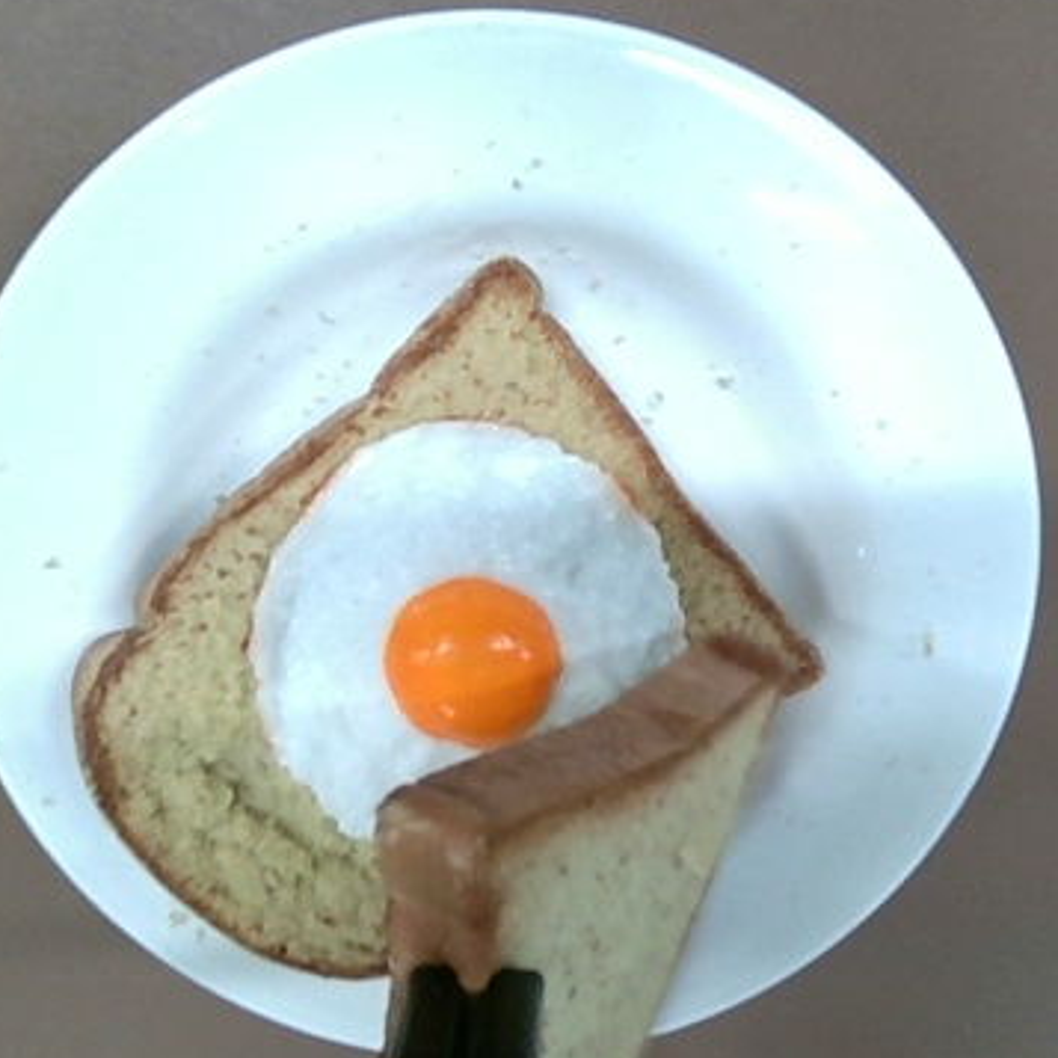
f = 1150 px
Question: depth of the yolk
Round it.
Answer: Approx. 0.22 meters.

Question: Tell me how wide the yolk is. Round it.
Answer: Approx. 0.03 meters.

